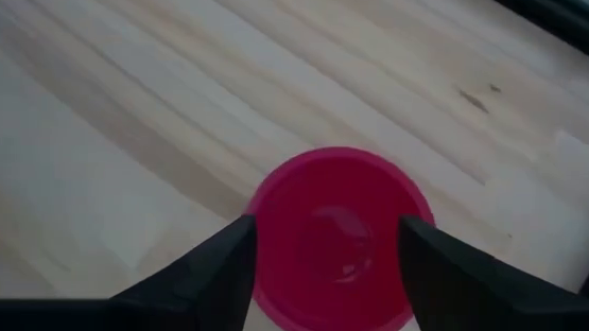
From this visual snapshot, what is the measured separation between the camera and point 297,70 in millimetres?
275

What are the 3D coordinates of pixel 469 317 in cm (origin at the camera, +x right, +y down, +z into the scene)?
(3.5, 3.0, 6.7)

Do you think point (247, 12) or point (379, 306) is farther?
point (247, 12)

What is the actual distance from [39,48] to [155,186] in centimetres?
16.1

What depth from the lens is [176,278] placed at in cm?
6.5

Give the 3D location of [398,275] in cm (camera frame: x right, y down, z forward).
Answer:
(6.2, 6.5, 20.3)

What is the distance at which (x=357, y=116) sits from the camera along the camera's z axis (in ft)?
0.87

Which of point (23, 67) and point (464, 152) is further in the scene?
point (23, 67)

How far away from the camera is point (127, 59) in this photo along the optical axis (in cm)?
28.4

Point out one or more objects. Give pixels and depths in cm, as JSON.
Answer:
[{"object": "small magenta bowl", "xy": [334, 242], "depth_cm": 23.8}]

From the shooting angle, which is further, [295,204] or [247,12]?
[247,12]

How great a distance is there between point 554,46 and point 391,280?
0.23 m

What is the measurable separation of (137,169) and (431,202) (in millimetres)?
224

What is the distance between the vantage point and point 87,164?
0.885 feet

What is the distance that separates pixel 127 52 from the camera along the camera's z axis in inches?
11.21

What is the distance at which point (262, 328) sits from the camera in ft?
0.80

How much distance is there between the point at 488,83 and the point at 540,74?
1.60 inches

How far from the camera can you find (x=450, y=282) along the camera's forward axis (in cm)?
7.4
